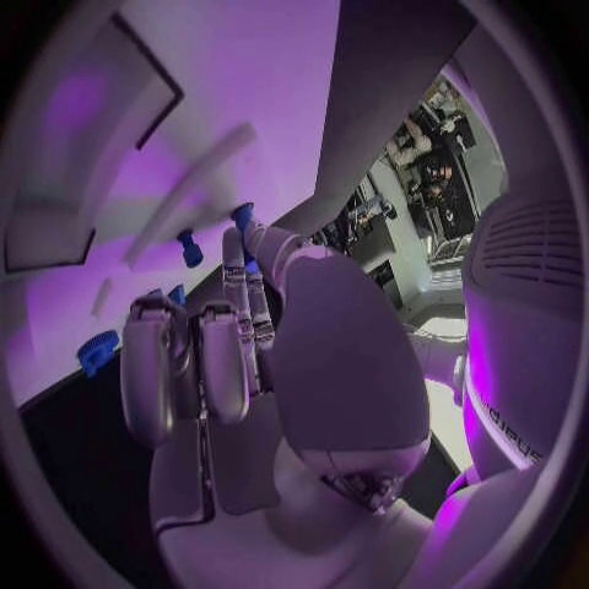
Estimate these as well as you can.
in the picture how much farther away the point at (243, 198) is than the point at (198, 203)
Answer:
3.3 centimetres.
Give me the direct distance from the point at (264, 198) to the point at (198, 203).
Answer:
7.0 centimetres.
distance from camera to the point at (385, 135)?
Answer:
15.5 centimetres.
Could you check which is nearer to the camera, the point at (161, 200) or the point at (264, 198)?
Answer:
The point at (161, 200).
